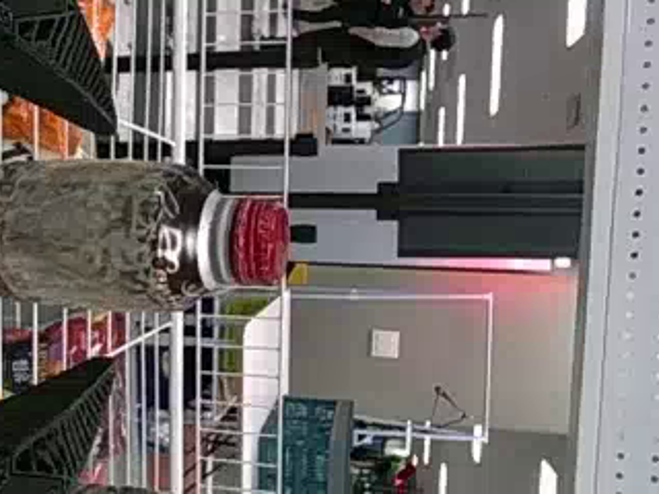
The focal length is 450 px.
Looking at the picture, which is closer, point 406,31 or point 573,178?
point 573,178

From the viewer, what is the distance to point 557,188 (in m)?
1.303

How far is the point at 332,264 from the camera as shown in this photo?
83.66 inches

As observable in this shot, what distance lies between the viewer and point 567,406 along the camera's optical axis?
2.026 meters

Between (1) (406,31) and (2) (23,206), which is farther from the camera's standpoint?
(1) (406,31)

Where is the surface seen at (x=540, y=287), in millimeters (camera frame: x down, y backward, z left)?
(174, -2011, -911)

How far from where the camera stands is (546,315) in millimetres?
2014

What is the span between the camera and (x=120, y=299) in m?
0.163

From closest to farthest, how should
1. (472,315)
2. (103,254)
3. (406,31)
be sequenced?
(103,254) → (472,315) → (406,31)

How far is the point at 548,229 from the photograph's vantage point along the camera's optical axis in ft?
4.363

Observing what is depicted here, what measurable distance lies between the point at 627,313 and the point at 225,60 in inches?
60.34

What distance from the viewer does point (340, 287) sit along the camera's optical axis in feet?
6.871

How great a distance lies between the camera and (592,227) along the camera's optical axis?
1.186 ft

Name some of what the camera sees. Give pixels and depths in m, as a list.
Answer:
- red-capped bottle [112,235]: 0.153 m

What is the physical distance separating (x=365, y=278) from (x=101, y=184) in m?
1.950

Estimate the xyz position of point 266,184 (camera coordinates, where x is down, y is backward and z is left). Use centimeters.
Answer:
(-29.9, -210.7, 30.1)

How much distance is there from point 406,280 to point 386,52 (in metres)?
2.514

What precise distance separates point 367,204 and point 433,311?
89.9cm
